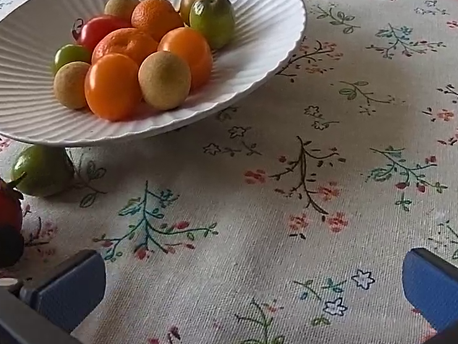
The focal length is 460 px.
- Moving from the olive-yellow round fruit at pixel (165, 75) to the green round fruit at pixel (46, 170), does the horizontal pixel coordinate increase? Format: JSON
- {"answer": "no"}
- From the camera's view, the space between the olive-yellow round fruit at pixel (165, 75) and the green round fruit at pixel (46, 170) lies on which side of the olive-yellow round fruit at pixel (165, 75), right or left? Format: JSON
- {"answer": "left"}
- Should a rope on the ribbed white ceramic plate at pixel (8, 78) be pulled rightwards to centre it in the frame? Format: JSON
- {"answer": "yes"}
